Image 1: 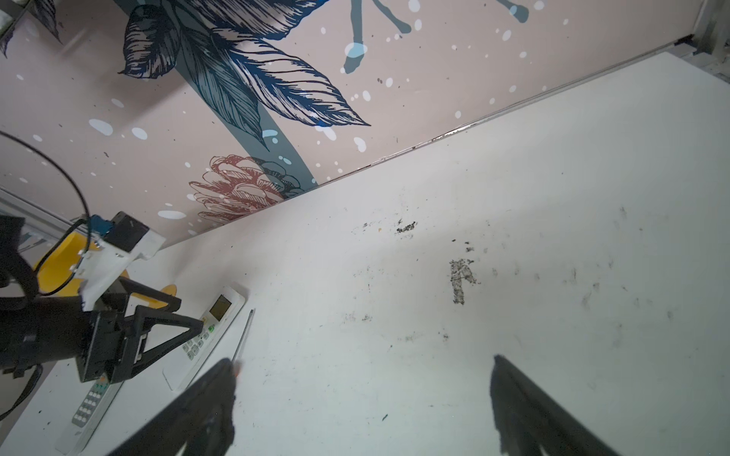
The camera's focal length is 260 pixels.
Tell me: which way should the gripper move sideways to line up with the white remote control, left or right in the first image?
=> Left.
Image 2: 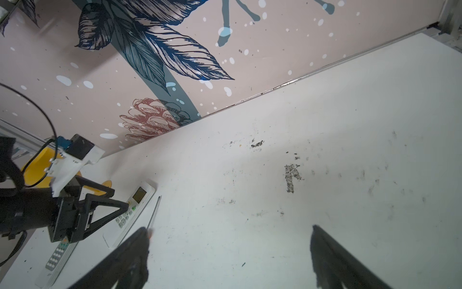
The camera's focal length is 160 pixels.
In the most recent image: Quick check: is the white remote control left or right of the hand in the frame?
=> Left.
